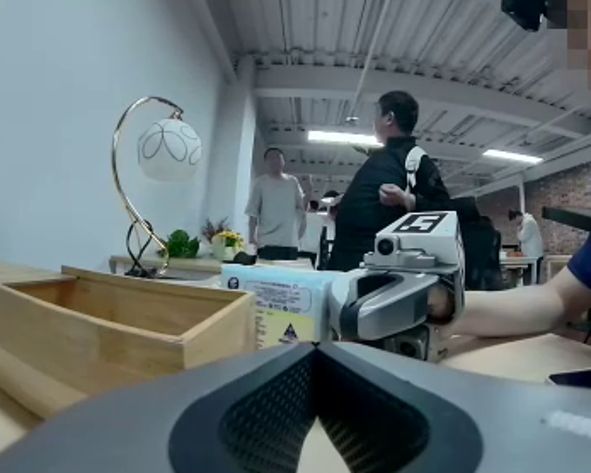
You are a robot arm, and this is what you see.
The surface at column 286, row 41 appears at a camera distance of 2.8 m.
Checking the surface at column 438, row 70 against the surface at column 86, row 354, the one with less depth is the surface at column 86, row 354.
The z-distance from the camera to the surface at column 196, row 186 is 2.7 m.
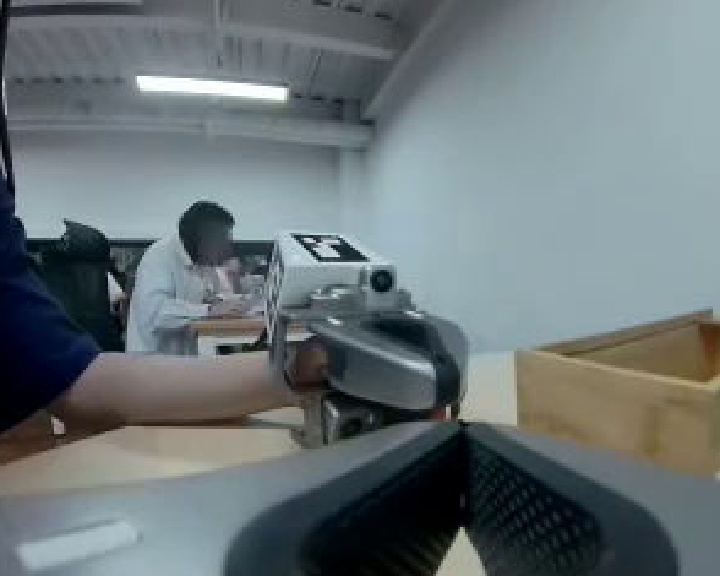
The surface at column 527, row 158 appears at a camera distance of 1.5 m.
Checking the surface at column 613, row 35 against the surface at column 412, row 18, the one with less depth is the surface at column 613, row 35.
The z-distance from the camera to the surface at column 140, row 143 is 4.0 m.
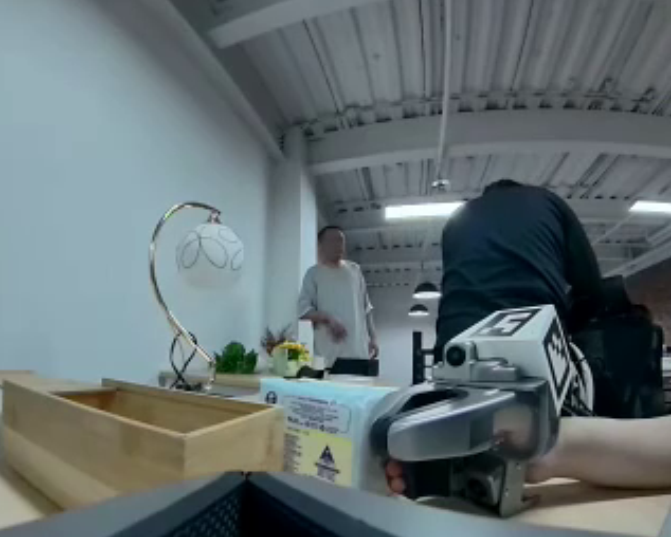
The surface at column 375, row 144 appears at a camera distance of 3.1 m.
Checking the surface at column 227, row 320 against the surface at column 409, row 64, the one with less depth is the surface at column 227, row 320.
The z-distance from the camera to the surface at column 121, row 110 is 1.1 m.
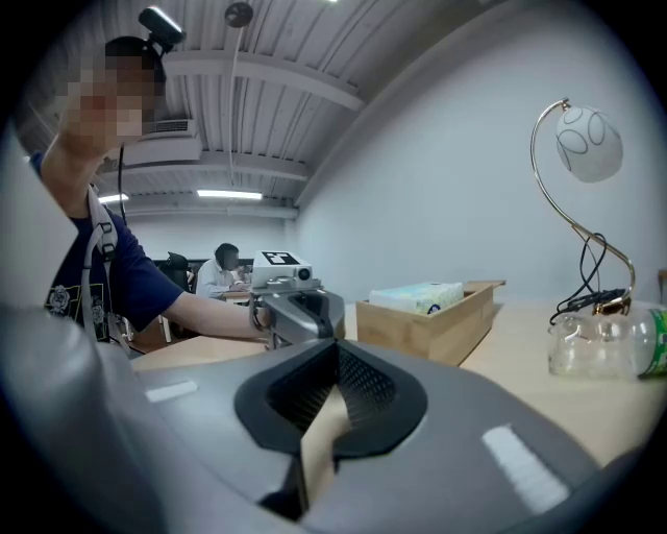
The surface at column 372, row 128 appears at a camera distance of 1.5 m.
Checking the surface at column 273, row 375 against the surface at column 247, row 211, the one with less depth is the surface at column 273, row 375.
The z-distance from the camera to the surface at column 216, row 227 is 3.5 m.
